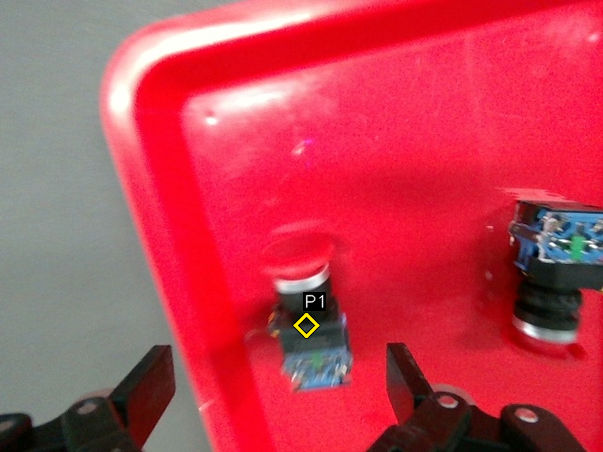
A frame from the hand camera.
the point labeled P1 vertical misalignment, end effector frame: Up by 1.4 centimeters
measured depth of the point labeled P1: 18.1 centimeters
